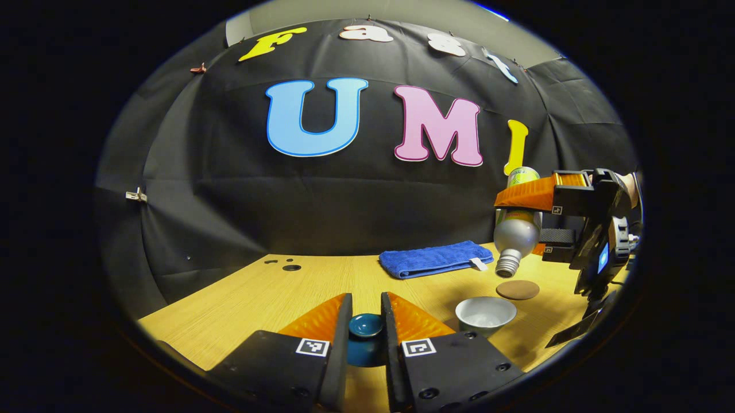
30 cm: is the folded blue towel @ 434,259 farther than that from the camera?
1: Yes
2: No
1
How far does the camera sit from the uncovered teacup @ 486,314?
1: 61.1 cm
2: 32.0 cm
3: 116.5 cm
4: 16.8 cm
4
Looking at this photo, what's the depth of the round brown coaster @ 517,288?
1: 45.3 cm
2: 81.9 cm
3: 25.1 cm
3
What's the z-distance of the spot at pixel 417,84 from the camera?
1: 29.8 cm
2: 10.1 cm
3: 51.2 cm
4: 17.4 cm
3
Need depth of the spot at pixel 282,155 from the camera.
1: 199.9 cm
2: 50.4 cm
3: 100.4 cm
2
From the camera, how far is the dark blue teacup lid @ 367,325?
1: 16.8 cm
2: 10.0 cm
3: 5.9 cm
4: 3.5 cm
2
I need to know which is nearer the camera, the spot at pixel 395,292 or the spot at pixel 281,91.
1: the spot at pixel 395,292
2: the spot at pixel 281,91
1
